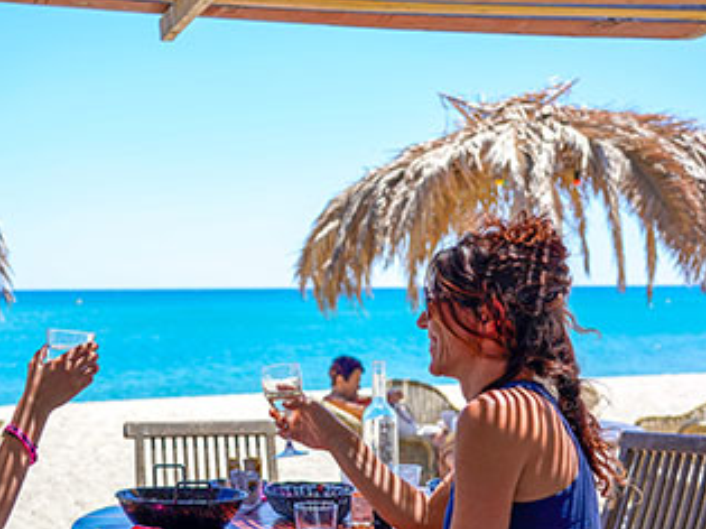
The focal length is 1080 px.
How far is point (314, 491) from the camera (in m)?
2.84
